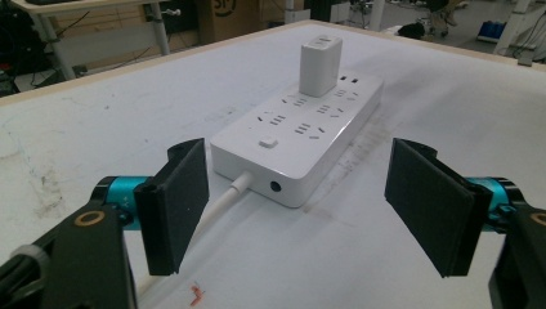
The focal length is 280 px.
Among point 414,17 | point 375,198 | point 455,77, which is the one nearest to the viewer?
point 375,198

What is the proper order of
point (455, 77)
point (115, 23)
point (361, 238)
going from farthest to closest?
point (115, 23) → point (455, 77) → point (361, 238)

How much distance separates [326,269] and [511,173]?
0.640 ft

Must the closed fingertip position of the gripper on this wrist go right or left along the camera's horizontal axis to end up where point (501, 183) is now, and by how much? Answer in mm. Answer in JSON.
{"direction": "right", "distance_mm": 56}

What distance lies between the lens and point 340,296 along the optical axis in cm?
15.5

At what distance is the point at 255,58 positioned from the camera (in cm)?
47.2

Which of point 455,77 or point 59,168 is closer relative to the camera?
point 59,168

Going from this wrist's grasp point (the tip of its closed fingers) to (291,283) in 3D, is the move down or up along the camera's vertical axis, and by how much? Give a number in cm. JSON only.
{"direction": "down", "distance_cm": 6.7}

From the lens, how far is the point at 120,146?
0.883ft

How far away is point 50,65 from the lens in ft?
6.587

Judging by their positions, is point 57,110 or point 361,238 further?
point 57,110

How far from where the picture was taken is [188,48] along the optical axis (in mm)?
2675

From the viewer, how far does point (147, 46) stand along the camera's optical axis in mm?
1776

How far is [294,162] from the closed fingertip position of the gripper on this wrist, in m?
0.088

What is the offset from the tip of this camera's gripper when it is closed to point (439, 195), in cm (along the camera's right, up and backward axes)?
(3.9, -0.4, 3.3)

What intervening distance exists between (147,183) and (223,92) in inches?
11.96

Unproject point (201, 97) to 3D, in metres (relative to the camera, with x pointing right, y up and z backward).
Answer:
(-0.091, 0.073, -0.354)

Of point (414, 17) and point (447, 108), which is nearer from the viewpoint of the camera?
point (447, 108)

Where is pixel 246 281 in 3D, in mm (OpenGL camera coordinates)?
(-15, -74, -162)

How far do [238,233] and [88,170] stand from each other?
152mm

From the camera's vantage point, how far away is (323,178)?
0.752ft

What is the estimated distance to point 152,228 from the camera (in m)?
0.074

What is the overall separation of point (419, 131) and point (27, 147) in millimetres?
391

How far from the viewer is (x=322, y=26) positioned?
65.5 centimetres

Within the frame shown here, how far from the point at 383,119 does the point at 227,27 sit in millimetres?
2482

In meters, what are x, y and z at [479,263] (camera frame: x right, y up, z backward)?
(0.128, -0.067, -0.171)

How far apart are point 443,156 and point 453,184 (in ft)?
0.698
